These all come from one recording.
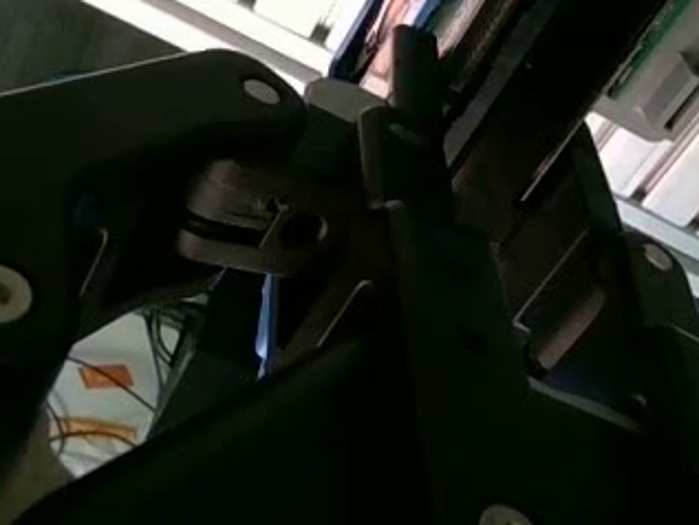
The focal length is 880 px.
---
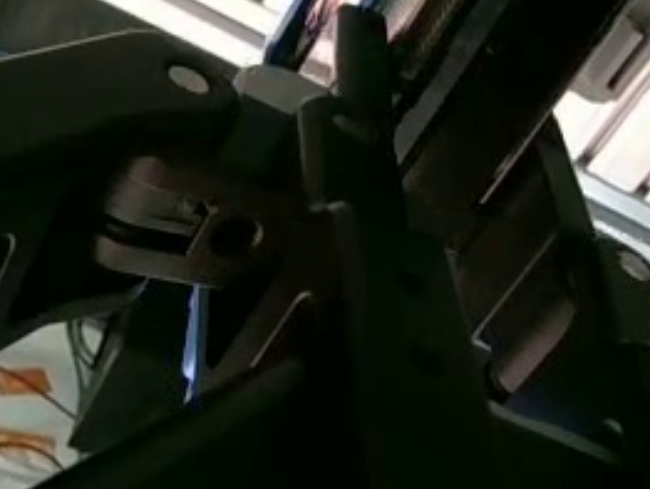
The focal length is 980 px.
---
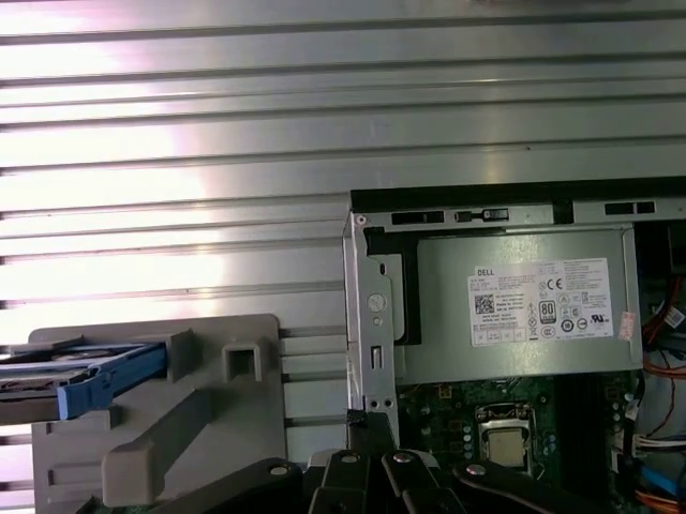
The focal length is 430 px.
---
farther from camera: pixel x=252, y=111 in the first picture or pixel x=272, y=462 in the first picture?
pixel x=252, y=111 in the first picture
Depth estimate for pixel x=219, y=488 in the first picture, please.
7.0 centimetres
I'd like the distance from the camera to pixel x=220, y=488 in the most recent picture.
9.5 centimetres
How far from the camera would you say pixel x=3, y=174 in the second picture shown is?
9.0 centimetres
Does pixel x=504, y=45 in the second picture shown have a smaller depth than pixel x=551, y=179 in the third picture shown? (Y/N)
Y
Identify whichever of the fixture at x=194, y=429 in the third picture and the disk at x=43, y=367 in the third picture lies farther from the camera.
the fixture
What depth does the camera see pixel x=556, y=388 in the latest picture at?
36.4 centimetres
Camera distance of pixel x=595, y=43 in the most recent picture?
39.4 centimetres
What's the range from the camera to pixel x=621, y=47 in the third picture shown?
39.4 centimetres
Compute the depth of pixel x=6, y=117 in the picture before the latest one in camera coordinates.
9.4 centimetres
